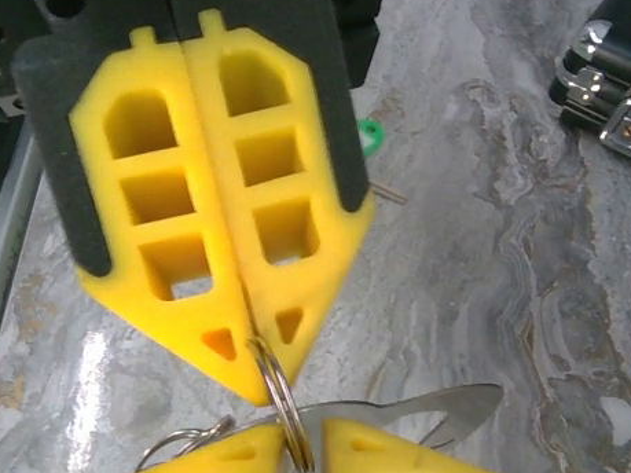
Prompt: Estimate how far the spot at pixel (43, 76) lies from the spot at pixel (290, 200) in the physical scene.
Response: 43 mm

Prompt: Say which is more distant from the camera: the spot at pixel (355, 209) or the spot at pixel (153, 444).
Response: the spot at pixel (153, 444)

Prompt: How far back from the lens is the spot at pixel (43, 76)?
Response: 82 mm

Prompt: how far the spot at pixel (509, 389) from the spot at pixel (224, 103)
Response: 214 mm

Prompt: The spot at pixel (615, 415) is how far from the spot at pixel (153, 444)?
Response: 207 mm

Prompt: Distance of the spot at pixel (224, 103) from the lens?
Response: 87 mm

